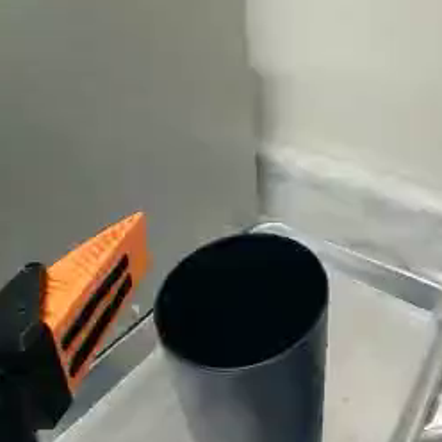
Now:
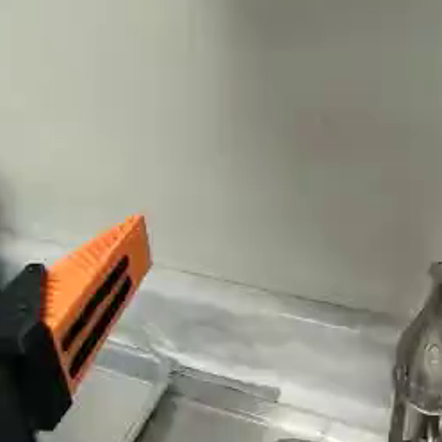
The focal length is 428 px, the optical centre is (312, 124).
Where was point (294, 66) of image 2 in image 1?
out of view
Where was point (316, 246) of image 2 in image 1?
out of view
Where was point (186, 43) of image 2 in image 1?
out of view
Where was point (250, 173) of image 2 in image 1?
out of view
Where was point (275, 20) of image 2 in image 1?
out of view
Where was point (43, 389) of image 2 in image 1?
on the gripper
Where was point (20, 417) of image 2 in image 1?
on the gripper
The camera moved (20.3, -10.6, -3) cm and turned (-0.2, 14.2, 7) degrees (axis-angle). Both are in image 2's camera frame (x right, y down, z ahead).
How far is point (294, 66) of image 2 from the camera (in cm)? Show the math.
Same point in image 1: out of view, so can't triangulate
Depth ≈ 33.9 cm
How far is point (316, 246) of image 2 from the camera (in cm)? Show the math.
Same point in image 1: out of view, so can't triangulate
Depth ≈ 40.7 cm
